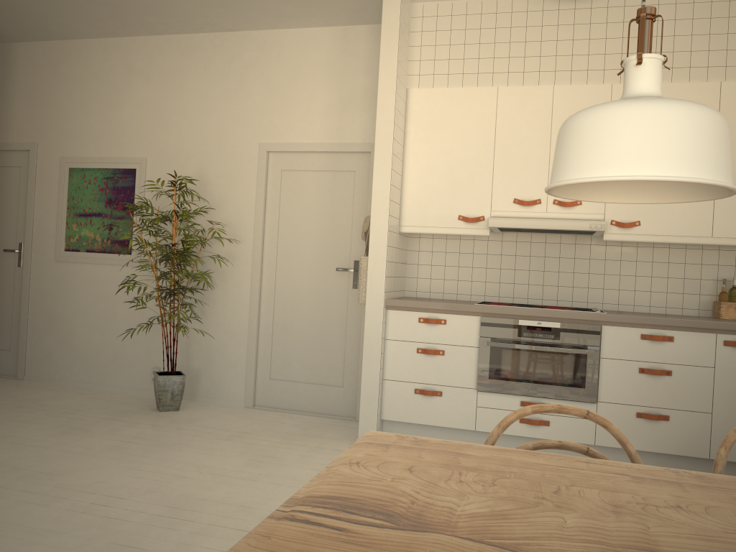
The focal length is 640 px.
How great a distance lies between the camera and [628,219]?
3.86 meters

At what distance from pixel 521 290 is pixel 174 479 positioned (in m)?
2.50

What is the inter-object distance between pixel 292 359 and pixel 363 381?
987mm

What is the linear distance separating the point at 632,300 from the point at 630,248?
34 cm

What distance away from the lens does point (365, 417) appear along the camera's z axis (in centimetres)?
400

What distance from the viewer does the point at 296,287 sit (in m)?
4.83

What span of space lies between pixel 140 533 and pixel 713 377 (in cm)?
302

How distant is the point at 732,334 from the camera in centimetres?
351

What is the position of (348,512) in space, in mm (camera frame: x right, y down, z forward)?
(-27, 343, 908)

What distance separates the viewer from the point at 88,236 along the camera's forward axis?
5272mm

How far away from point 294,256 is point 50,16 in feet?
8.54

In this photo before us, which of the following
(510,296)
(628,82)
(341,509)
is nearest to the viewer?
(628,82)

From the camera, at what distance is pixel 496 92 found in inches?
161

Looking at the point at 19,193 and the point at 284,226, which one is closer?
the point at 284,226

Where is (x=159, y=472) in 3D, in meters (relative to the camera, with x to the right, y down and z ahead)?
(-1.08, 1.04, 3.29)

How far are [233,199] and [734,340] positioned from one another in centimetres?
350

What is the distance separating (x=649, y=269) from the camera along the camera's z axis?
13.6 feet

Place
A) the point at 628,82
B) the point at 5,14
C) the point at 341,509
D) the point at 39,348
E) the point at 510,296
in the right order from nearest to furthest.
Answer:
1. the point at 628,82
2. the point at 341,509
3. the point at 510,296
4. the point at 5,14
5. the point at 39,348

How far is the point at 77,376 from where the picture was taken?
5.29m

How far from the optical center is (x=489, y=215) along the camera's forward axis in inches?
161

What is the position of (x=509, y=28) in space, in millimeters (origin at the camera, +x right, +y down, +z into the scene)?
(903, -1553, 4075)

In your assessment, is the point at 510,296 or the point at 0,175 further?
the point at 0,175
